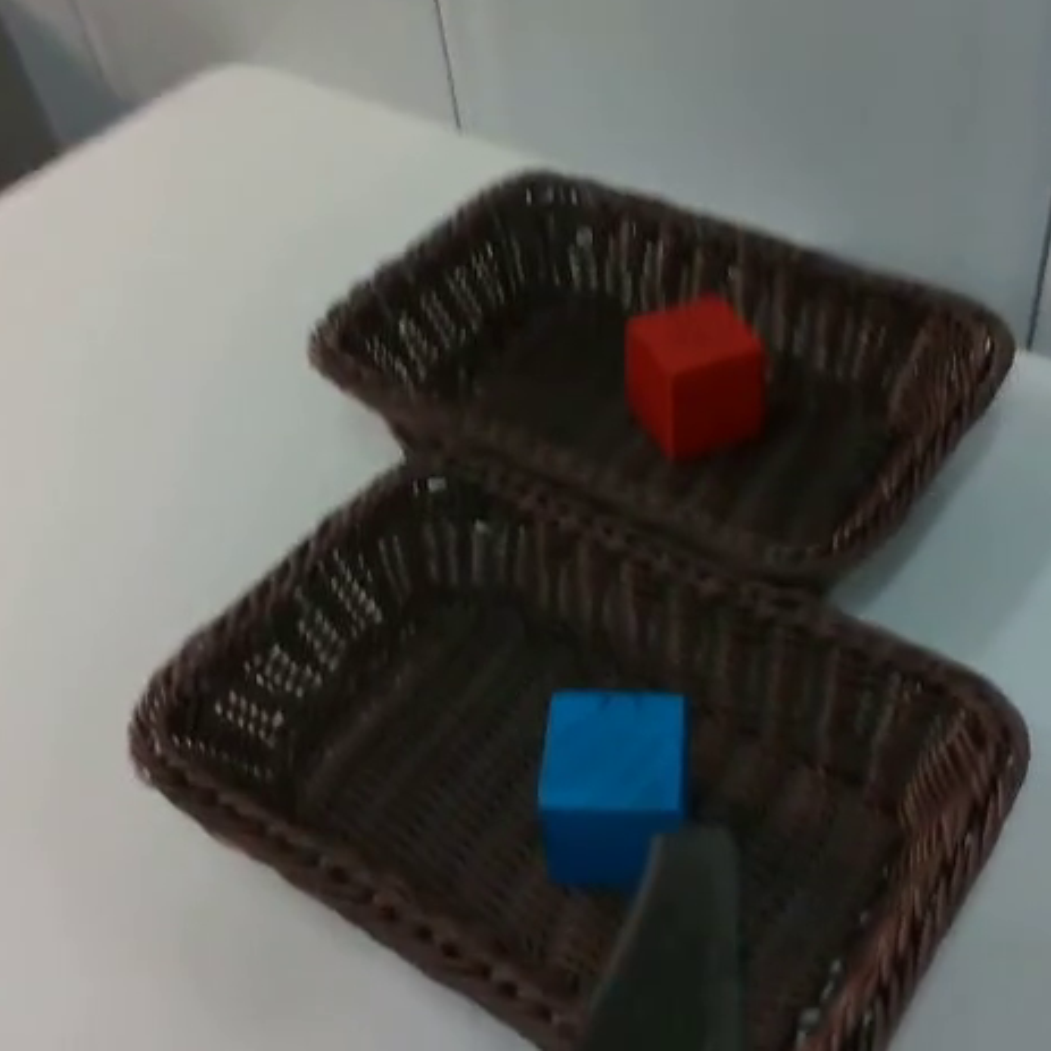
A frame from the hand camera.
<question>The camera is staying still. Which way should the red cube at pixel [693, 357] move so it's centred from side to side in the photo? Format: JSON</question>
<answer>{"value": "left"}</answer>
<question>Would you say the blue cube at pixel [616, 745] is narrower than 10 centimetres? Format: JSON</question>
<answer>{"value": true}</answer>
<question>In the image, going from the red cube at pixel [693, 357] to the blue cube at pixel [616, 745], is the direction up or down? Format: JSON</question>
<answer>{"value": "down"}</answer>
